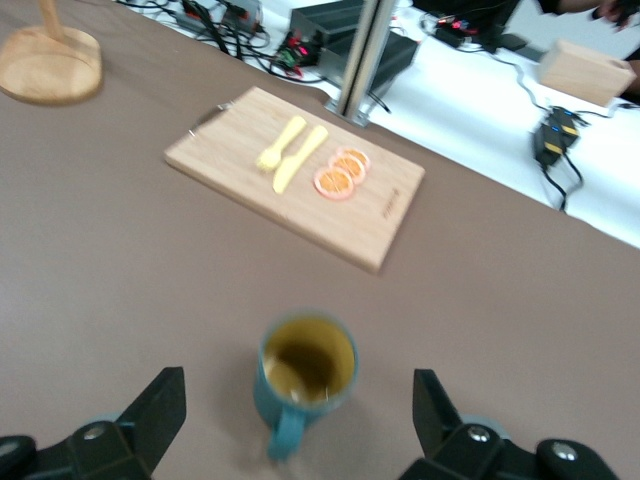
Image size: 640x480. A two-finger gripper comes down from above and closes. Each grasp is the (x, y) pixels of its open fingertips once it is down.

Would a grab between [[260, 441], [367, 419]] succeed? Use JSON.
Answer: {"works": false, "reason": "slips"}

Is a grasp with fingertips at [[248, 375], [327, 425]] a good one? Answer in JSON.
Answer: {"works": true}

